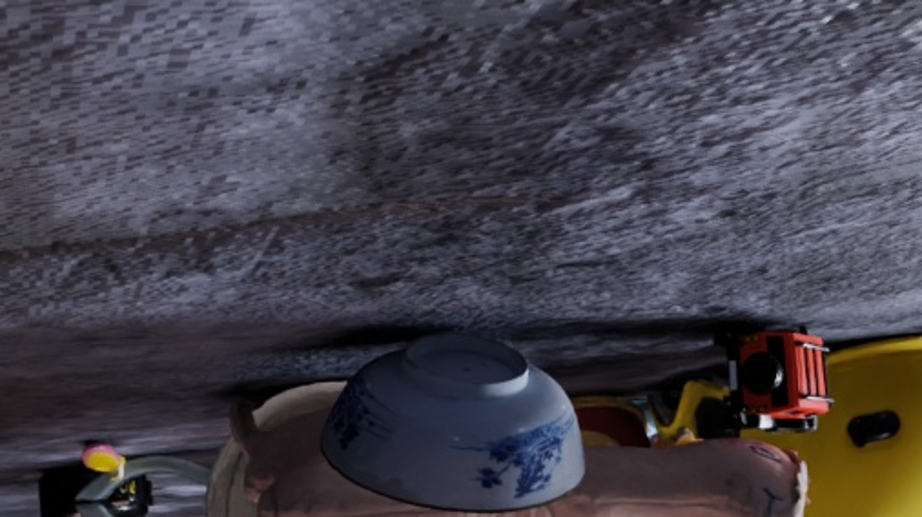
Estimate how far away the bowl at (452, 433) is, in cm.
70.9
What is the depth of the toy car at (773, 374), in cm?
82.2
